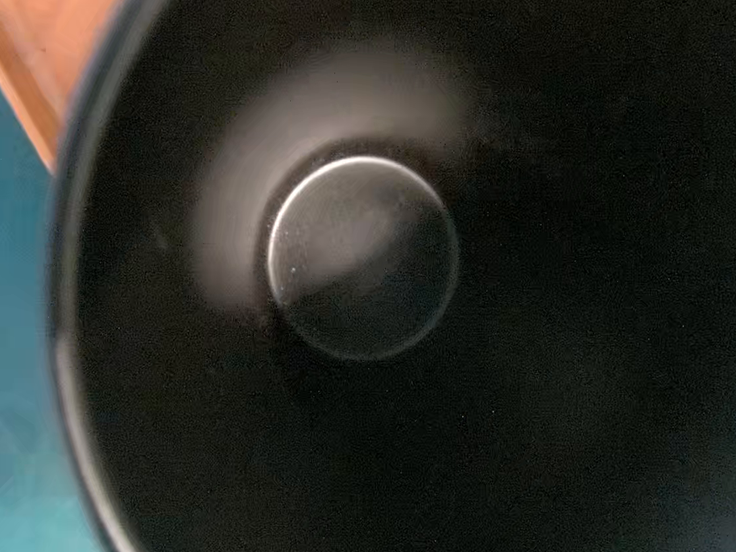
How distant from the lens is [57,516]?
13.3 centimetres

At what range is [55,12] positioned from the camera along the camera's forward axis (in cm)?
11.6

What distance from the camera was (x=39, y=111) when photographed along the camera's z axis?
0.373 ft

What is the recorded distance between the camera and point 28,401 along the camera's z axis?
128mm

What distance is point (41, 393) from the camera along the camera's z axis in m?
0.128

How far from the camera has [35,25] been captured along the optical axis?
4.55 inches

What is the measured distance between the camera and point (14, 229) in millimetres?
122

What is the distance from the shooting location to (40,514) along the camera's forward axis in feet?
0.433
